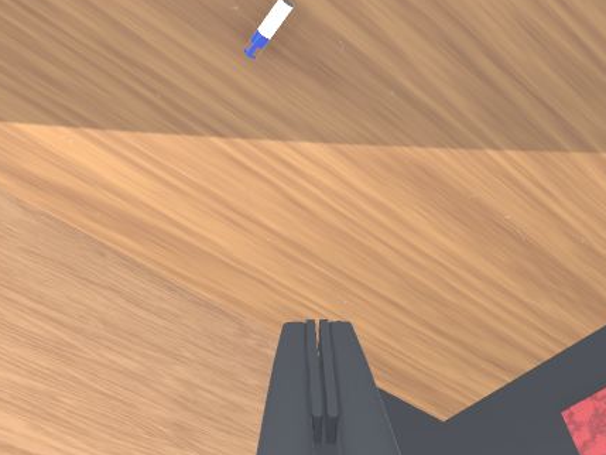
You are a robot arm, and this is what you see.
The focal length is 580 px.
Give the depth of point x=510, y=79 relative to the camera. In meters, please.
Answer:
about 0.417 metres
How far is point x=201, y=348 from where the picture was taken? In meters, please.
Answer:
about 0.868 metres
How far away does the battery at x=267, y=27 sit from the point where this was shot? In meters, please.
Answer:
about 0.373 metres
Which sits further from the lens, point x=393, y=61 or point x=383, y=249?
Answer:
point x=383, y=249
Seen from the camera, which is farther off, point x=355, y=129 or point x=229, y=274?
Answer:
point x=229, y=274
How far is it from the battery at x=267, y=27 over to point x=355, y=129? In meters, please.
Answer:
about 0.106 metres
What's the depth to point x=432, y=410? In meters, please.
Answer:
about 0.677 metres
